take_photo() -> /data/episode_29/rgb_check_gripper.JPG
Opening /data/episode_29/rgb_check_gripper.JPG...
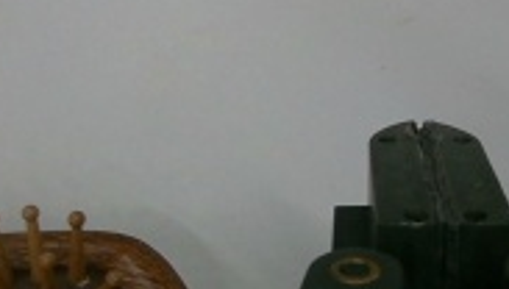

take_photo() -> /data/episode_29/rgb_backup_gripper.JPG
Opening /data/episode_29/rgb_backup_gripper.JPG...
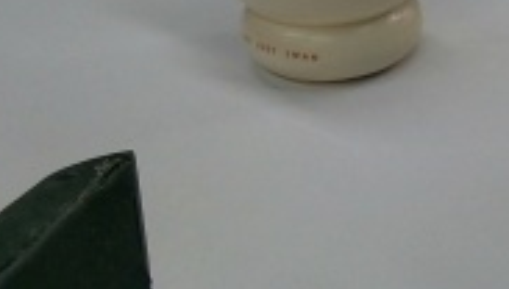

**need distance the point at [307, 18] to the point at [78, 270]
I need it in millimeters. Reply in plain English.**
approx 239 millimeters

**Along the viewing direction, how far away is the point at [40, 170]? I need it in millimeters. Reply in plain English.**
The depth is 293 millimeters.

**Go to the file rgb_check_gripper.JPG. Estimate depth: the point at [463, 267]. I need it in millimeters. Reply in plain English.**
I'd estimate 74 millimeters.

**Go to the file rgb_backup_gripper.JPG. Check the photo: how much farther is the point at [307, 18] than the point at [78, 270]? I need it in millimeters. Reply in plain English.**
My estimate is 221 millimeters.

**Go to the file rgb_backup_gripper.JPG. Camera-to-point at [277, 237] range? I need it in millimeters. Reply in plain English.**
232 millimeters, roughly.

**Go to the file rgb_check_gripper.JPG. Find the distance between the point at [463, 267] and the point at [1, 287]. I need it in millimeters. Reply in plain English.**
I'd say 78 millimeters.

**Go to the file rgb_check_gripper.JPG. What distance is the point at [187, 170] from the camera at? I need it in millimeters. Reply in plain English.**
Its depth is about 161 millimeters.

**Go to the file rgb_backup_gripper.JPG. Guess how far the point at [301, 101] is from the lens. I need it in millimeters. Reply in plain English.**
Looks like 311 millimeters.

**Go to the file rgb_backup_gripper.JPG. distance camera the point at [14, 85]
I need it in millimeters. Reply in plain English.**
It's about 370 millimeters away.

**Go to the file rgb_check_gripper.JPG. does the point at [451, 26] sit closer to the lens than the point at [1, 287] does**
No.

